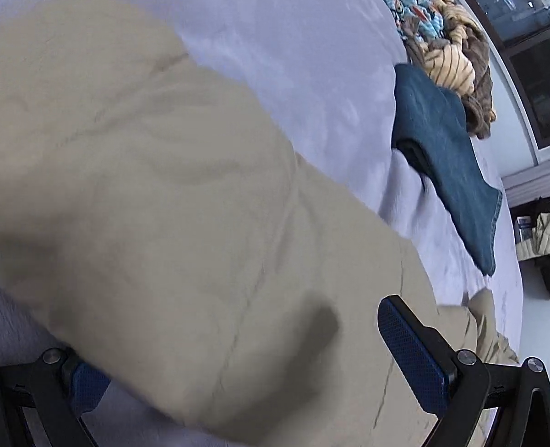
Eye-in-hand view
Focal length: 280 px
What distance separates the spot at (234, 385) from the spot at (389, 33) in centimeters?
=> 58.6 centimetres
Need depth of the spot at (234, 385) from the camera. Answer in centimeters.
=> 10.0 centimetres
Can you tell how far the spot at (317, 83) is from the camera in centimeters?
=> 22.6 centimetres
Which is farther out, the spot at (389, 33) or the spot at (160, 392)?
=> the spot at (389, 33)
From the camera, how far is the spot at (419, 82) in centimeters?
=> 38.5 centimetres
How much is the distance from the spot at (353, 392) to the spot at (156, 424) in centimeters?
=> 10.0 centimetres
